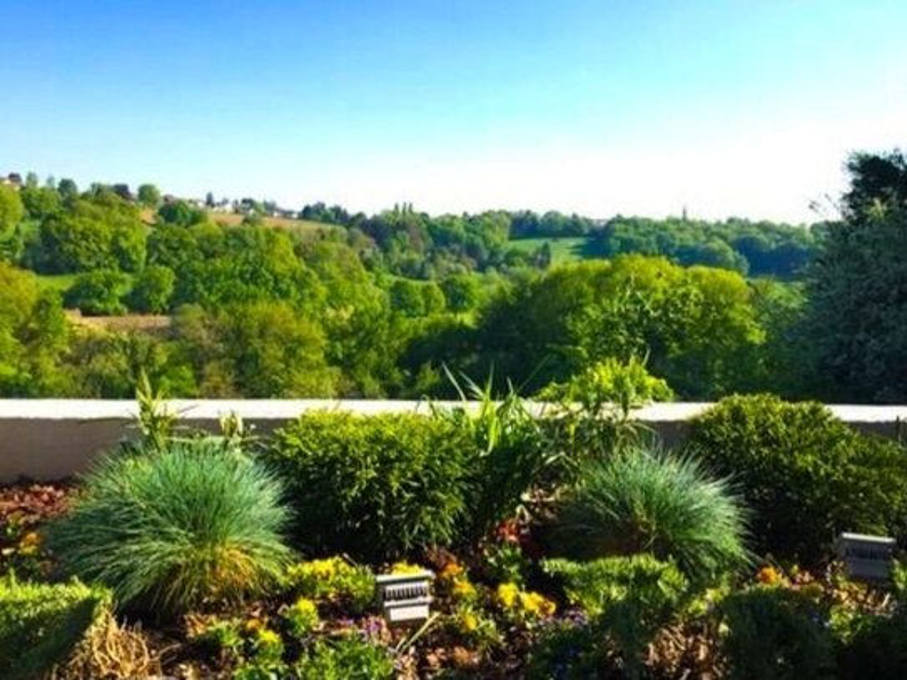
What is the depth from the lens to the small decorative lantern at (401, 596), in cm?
220.3
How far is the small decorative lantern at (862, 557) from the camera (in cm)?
244.3
